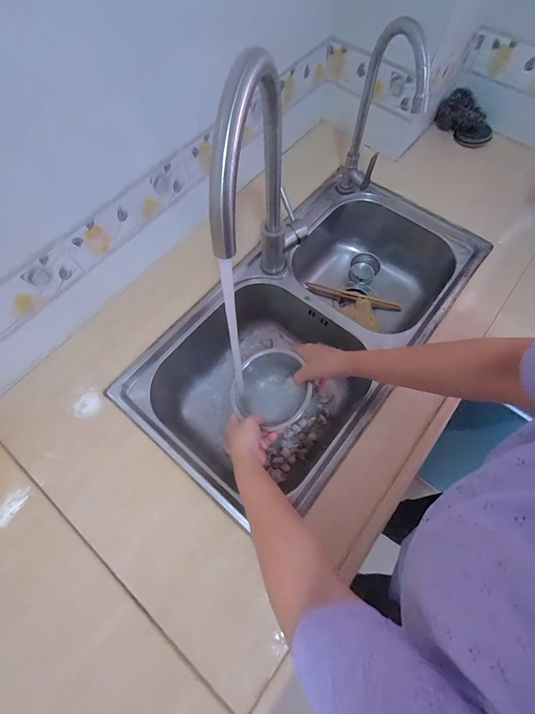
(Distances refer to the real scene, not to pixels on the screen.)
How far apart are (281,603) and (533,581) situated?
0.200m

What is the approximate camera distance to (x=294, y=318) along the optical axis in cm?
66.8

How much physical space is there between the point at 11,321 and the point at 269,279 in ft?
1.416

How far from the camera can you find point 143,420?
512 mm

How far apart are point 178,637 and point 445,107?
109.1cm

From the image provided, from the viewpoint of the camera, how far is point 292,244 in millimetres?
583

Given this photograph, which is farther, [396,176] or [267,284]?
[396,176]

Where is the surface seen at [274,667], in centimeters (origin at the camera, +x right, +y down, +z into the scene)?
(0.8, 38.0, 38.4)

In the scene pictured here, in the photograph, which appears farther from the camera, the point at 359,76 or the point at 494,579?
the point at 359,76

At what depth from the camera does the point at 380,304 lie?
0.767 m

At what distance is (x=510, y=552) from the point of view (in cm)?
21.5

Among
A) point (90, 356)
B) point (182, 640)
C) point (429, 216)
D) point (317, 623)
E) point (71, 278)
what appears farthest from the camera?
point (429, 216)

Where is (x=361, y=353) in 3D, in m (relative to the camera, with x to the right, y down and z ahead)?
(0.140, -0.006, 0.466)

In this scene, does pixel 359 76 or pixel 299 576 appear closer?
pixel 299 576

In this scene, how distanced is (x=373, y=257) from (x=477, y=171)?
29.7 centimetres

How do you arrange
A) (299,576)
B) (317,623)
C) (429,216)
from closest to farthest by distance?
(317,623) < (299,576) < (429,216)

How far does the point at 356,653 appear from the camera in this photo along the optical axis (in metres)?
0.211

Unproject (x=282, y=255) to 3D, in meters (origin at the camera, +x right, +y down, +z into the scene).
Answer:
(0.028, -0.195, 0.604)

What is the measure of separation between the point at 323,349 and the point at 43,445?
47.6 cm

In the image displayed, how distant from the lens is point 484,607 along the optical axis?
0.197 m

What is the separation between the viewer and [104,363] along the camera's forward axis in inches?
22.49

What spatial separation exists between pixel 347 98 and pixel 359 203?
0.785 ft

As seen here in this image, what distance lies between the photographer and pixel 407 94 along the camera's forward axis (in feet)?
1.971
